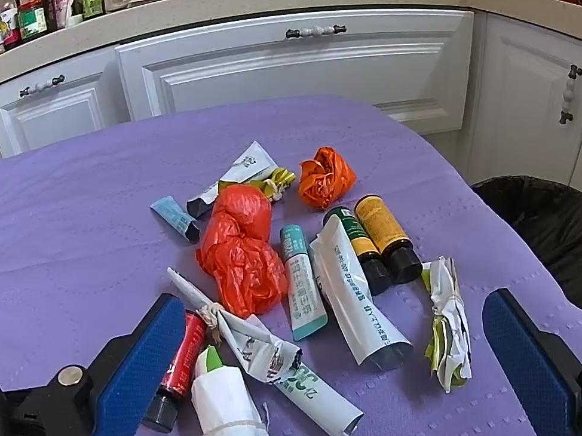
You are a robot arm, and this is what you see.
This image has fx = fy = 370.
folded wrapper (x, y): <447, 323>
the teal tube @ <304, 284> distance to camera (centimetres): 22
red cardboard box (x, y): Can't see any red cardboard box
